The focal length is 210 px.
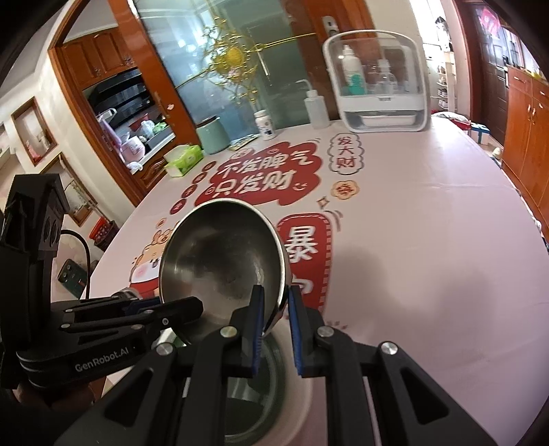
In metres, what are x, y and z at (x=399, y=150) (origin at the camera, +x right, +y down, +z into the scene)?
(0.288, -0.200, 0.398)

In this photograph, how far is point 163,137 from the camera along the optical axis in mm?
1567

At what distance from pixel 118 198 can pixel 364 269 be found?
5.914 feet

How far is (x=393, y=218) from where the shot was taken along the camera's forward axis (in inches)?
11.30

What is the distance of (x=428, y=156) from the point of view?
0.355 meters

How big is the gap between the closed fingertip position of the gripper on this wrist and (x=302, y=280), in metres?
0.150

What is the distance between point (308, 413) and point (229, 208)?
0.217m

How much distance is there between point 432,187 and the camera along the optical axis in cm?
29.8

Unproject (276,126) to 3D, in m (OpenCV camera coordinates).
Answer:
(0.002, -0.425, 0.735)

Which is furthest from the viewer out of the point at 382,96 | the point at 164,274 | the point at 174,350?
the point at 382,96

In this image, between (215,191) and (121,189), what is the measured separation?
122.1 centimetres

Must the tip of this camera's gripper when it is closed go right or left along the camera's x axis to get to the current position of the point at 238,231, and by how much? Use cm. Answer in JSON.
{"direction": "left", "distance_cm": 3.0}

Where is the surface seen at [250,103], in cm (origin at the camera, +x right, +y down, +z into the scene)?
(-9.5, -51.0, 68.1)

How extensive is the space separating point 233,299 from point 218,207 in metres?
0.076

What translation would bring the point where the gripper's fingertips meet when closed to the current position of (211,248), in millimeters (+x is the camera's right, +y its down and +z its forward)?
(-56, -26, 44)

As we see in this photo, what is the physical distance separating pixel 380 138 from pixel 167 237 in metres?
0.594

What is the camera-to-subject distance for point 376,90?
0.396 metres

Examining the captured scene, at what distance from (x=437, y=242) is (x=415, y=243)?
0.037 m

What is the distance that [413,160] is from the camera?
0.362 meters

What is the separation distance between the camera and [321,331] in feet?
0.256

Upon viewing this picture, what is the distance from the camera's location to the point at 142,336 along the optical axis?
8.7 centimetres

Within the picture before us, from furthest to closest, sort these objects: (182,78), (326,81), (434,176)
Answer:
1. (182,78)
2. (326,81)
3. (434,176)

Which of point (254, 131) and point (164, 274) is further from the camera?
point (254, 131)

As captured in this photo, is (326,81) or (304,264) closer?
(304,264)

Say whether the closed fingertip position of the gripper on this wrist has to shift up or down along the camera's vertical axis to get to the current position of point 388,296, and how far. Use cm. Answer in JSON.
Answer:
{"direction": "down", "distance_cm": 3.5}

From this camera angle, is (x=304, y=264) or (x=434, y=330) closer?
(x=434, y=330)

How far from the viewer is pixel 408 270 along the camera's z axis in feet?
0.744
